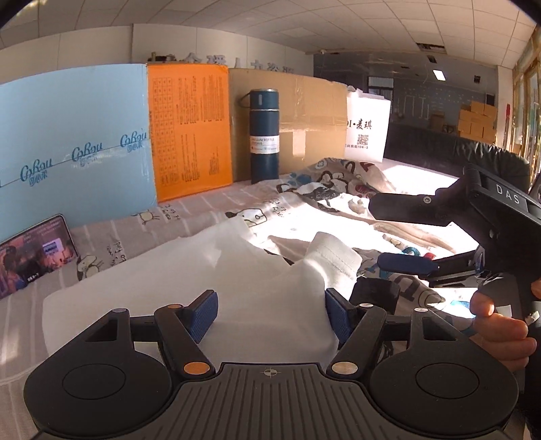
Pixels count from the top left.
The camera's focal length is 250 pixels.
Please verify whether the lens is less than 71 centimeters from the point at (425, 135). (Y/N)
N

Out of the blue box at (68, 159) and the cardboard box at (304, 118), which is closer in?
Looking at the blue box at (68, 159) and the cardboard box at (304, 118), the camera sits closer to the blue box.

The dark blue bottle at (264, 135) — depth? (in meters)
Measured from the camera, the dark blue bottle at (264, 135) is 0.514 meters away.

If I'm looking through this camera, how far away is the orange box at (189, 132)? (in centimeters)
In this image, the depth of the orange box at (189, 132) is roughly 47.5 centimeters.

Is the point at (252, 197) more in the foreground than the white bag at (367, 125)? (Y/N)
Y

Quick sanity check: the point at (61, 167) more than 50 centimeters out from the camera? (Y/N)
N

